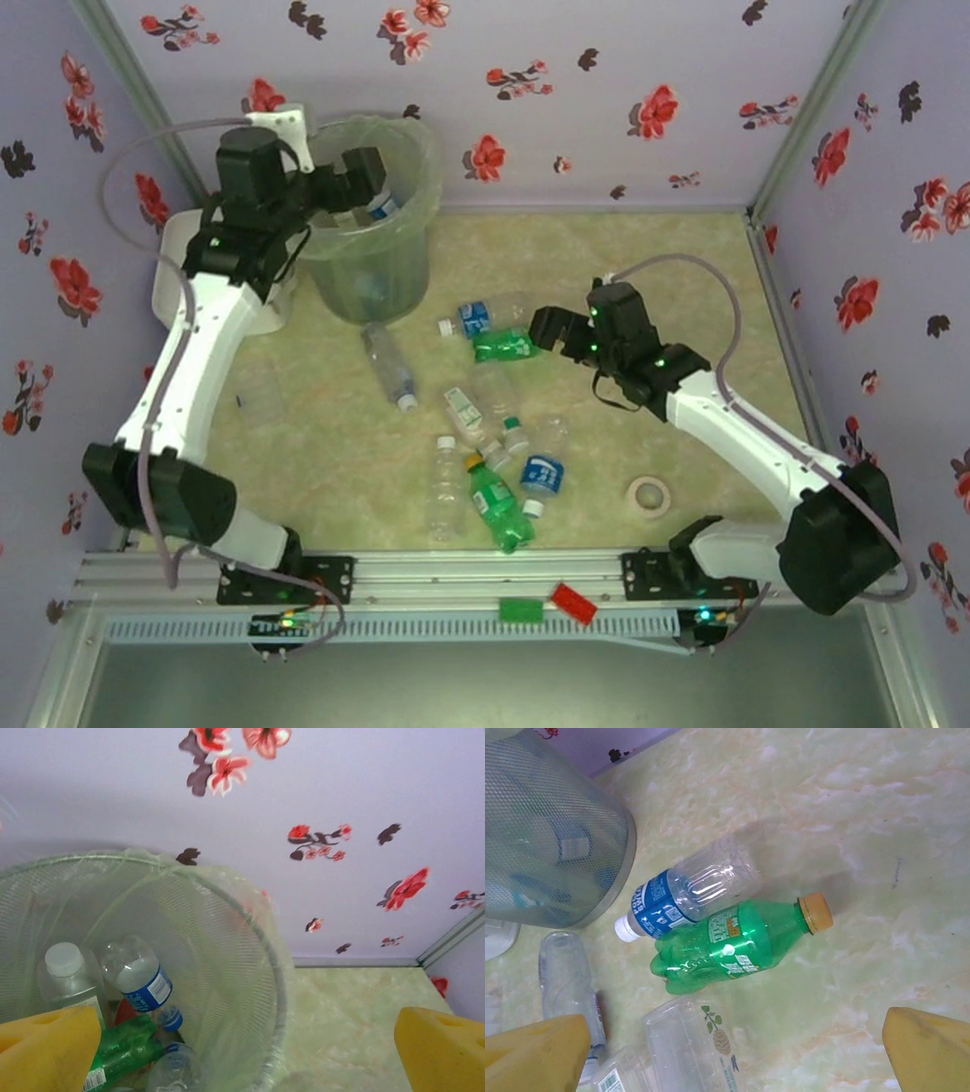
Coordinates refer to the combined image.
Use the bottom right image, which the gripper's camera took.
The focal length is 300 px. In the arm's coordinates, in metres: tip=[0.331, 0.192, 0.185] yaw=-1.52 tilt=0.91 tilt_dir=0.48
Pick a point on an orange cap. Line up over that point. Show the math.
Orange cap: at (816, 913)
Where the gripper would land: (839, 1022)
Offset right in the image ~ 0.003 m
Offset up in the image ~ 0.077 m
Image right, in the arm's axes = (cos(yaw), sin(yaw)) = (cos(-1.52), sin(-1.52)) = (0.051, -0.999)
Image up, in the arm's axes = (-sin(yaw), cos(yaw)) = (0.999, 0.051)
Move = offset right * image right + offset up * image up = 0.003 * (0.051, -0.999) + 0.077 * (0.999, 0.051) = (0.077, 0.001) m
Goal = tip + move = (0.331, 0.192) + (0.077, 0.001) = (0.408, 0.193) m
Distance to move = sqrt(0.077**2 + 0.001**2) = 0.077 m
Lined up to begin with (within 0.02 m)? 0.077 >= 0.02, so no
